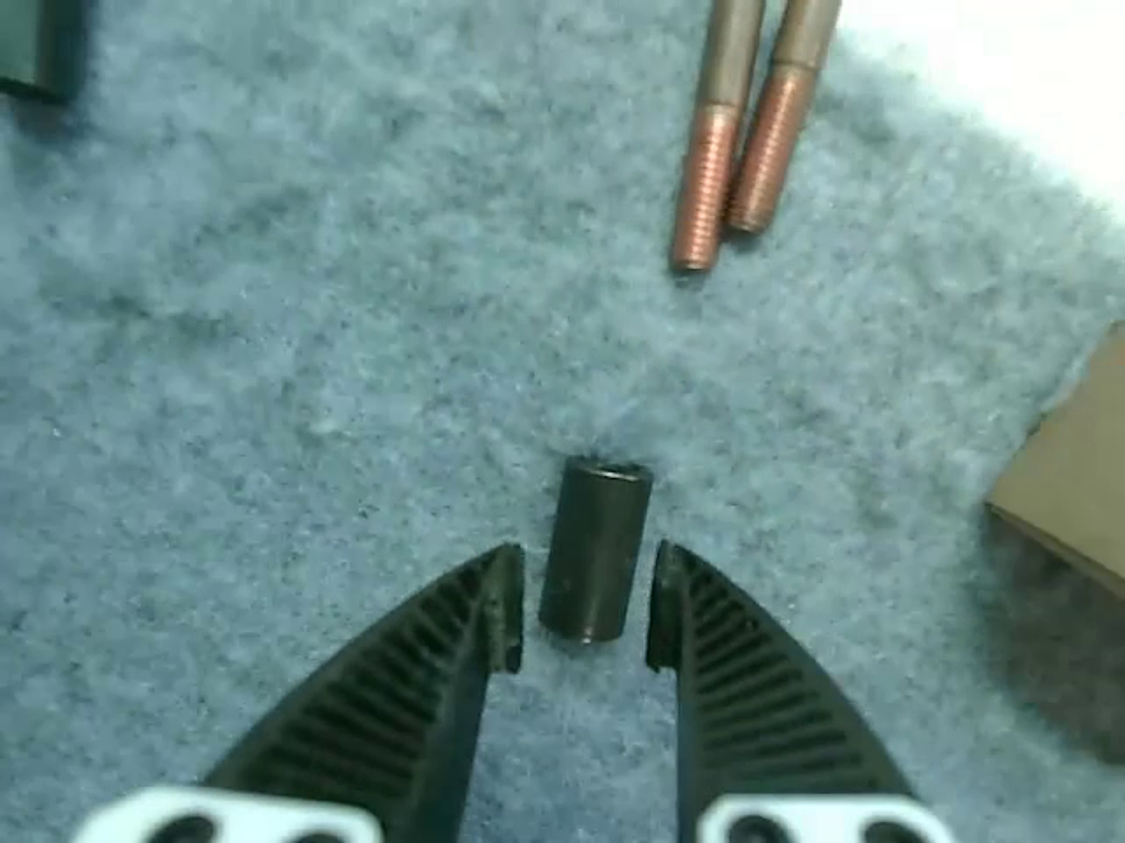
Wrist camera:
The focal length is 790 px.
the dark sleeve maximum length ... 35 mm
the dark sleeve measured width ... 17 mm
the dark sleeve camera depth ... 150 mm
